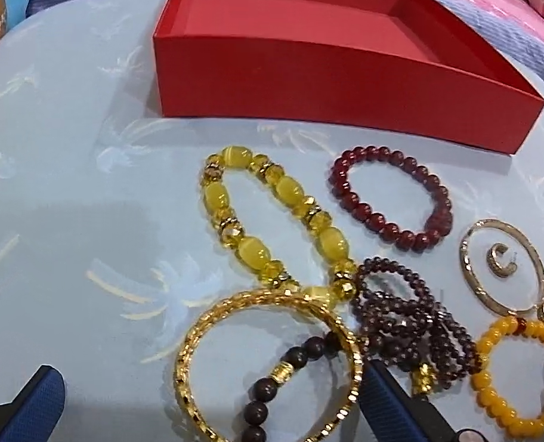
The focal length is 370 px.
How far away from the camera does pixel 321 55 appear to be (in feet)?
0.53

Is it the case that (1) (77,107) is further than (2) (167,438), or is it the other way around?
(1) (77,107)

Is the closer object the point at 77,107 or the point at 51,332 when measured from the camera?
the point at 51,332

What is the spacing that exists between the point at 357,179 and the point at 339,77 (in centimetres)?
5.2

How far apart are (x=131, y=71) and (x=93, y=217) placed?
12.8 centimetres

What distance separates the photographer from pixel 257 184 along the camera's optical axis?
0.552 ft

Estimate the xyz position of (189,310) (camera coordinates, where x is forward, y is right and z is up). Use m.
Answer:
(0.126, -0.029, -0.032)

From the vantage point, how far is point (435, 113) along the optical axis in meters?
0.20

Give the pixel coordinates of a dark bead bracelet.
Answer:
(258, 414)

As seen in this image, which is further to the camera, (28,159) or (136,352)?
(28,159)

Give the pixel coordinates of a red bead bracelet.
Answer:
(357, 196)

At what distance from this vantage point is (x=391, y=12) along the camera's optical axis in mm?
348

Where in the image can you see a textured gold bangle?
(189, 348)

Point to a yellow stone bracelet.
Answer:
(216, 196)

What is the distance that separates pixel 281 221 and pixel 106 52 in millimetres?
199

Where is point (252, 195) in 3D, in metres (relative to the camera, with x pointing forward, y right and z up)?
(0.164, -0.009, 0.011)

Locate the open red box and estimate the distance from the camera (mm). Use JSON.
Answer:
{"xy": [326, 73], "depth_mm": 172}

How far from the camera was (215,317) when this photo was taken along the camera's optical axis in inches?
4.88

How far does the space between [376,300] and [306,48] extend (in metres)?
0.12

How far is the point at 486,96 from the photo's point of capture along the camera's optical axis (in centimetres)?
18.3

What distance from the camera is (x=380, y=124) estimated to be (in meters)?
0.20

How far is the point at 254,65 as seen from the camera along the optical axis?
0.539 ft
